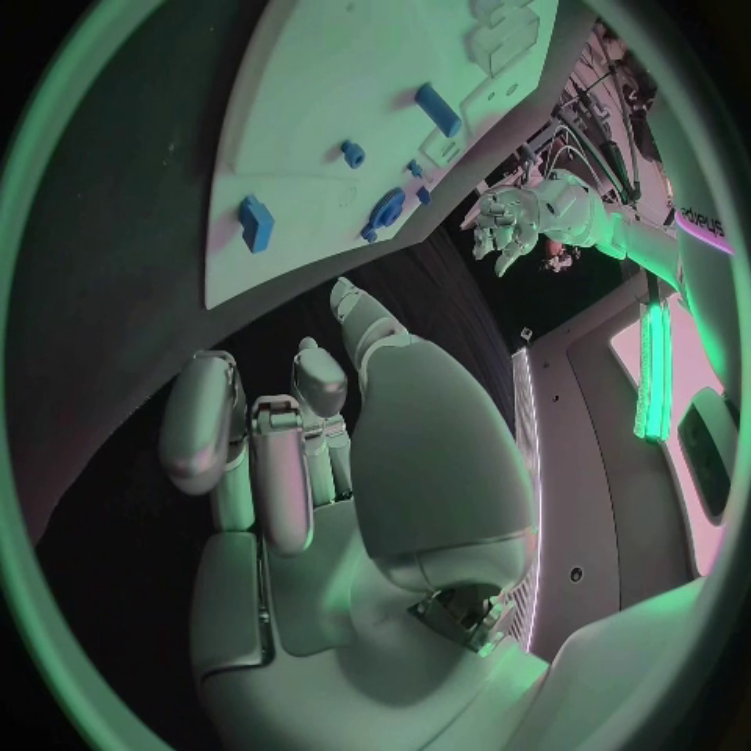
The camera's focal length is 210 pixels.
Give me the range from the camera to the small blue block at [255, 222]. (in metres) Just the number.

0.102

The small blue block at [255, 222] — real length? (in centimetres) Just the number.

3.1

